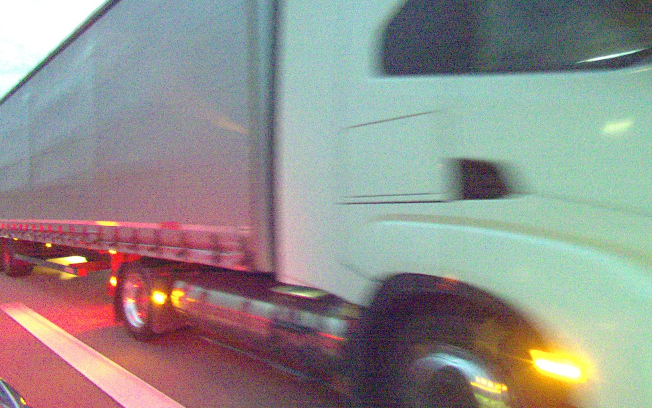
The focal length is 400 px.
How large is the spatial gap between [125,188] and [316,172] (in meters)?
2.94

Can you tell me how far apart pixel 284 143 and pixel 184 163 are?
4.64ft

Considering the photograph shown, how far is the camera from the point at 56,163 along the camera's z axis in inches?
245

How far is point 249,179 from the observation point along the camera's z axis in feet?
10.2

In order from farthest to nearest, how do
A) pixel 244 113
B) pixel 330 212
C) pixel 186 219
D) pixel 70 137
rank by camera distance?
pixel 70 137 > pixel 186 219 > pixel 244 113 > pixel 330 212

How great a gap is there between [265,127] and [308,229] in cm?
85

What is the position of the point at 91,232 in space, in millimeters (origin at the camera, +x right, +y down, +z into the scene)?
(-3086, 359, 5307)

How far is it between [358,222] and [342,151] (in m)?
0.44

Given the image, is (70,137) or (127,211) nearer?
(127,211)

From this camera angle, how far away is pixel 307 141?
8.99 feet

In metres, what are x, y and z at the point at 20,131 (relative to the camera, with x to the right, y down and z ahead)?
(-6.08, -1.40, 8.01)

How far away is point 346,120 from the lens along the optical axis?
2.51 meters

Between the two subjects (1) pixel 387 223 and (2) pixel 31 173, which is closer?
(1) pixel 387 223

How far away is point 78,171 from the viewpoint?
18.0ft

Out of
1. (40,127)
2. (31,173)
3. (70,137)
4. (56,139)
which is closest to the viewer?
(70,137)

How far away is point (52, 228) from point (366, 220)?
6.12 metres

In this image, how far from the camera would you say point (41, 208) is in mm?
6922

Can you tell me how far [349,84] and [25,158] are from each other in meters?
7.90

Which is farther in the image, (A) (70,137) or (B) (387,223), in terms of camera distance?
(A) (70,137)

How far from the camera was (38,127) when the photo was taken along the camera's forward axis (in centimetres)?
707

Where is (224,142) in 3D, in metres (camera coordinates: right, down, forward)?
(-0.85, -0.49, 3.33)

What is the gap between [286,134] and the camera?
9.44 ft

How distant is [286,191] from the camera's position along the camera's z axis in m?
2.88
